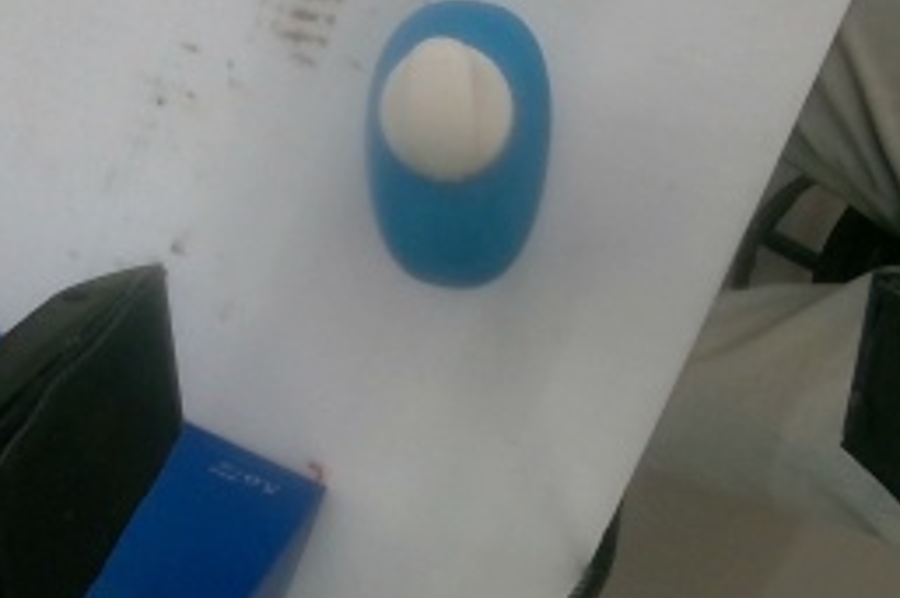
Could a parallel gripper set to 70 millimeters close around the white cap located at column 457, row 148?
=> Yes.
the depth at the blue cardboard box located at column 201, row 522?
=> 327 millimeters.
